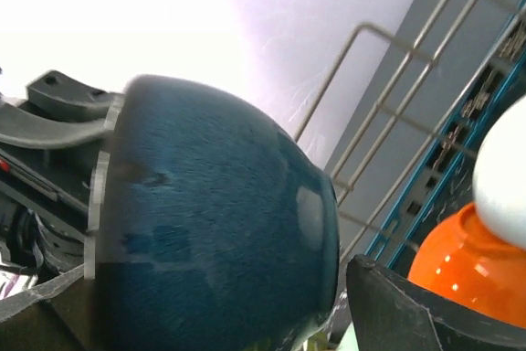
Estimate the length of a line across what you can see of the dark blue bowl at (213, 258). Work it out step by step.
Real span ≈ 7.0 cm
Opposite edges: (88, 245), (337, 257)
Span in the image = sqrt((337 - 88)^2 + (257 - 245)^2) = 249 px
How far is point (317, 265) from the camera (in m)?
0.12
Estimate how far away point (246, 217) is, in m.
0.10
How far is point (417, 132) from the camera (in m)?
0.49
